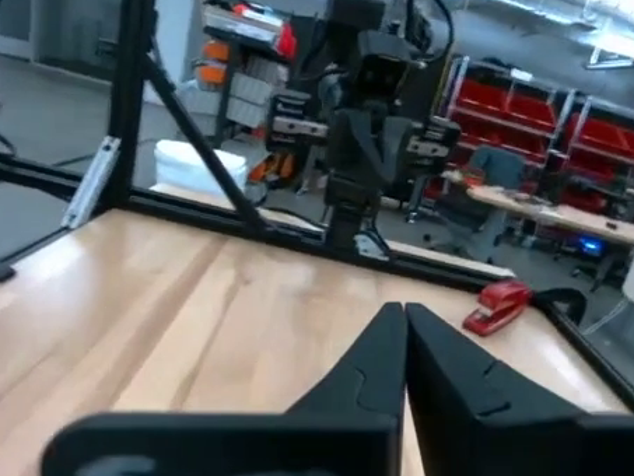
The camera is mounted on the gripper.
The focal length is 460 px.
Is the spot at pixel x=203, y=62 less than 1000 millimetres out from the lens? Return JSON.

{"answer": false}

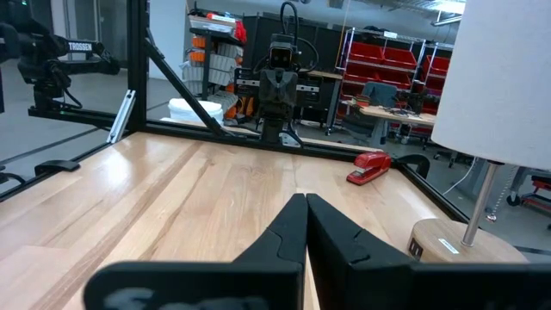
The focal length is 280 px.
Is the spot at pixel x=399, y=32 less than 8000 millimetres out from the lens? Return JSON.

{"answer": true}

